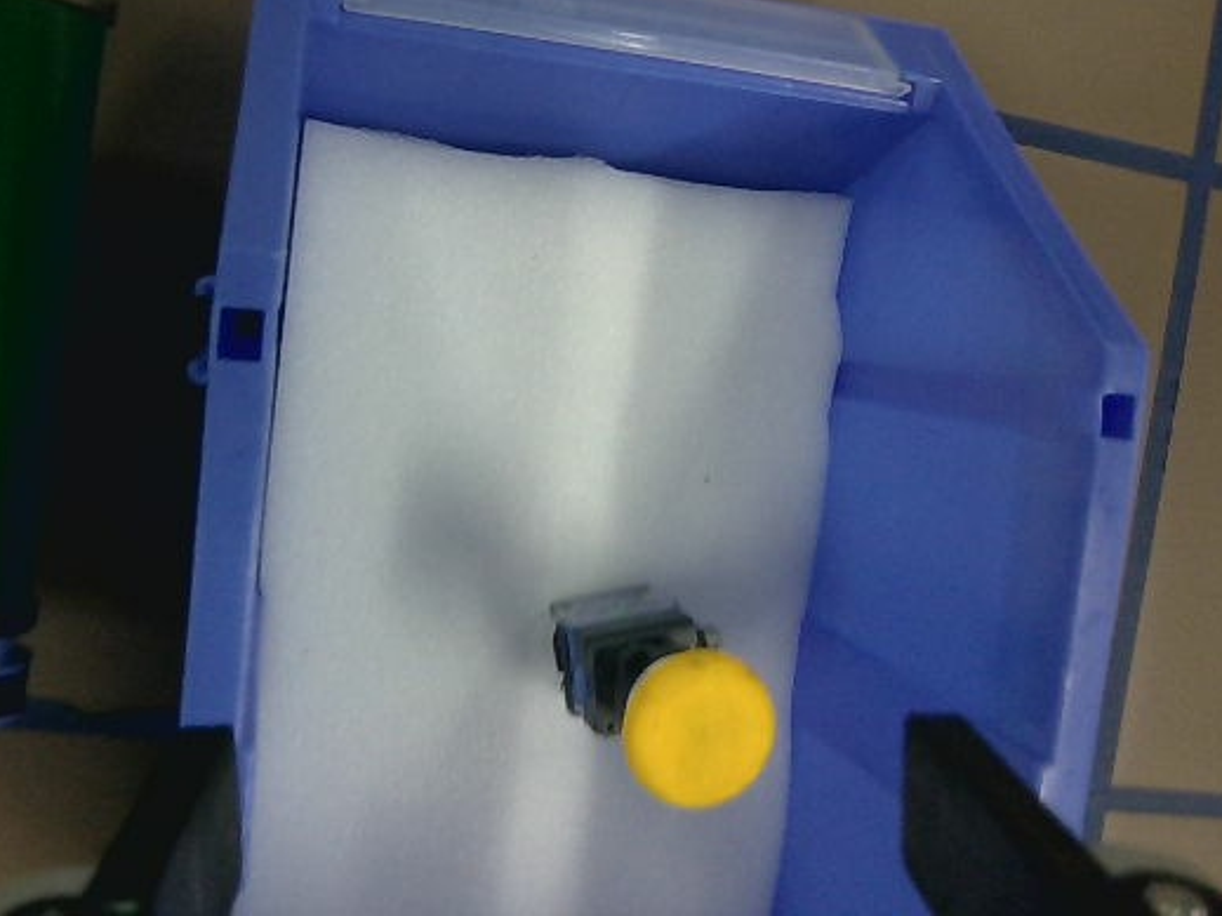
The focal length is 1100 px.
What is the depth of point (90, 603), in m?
0.341
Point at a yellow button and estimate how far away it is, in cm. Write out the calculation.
Pixel: (700, 714)
Edges: (642, 673), (752, 783)
Span in the image = sqrt((752 - 642)**2 + (783 - 673)**2) = 156 px
Real span ~ 3.8 cm
Depth = focal length * real span / span in the image = 1100 * 3.8 / 156 = 26.8 cm
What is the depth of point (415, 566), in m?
0.328
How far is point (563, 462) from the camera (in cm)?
33.5
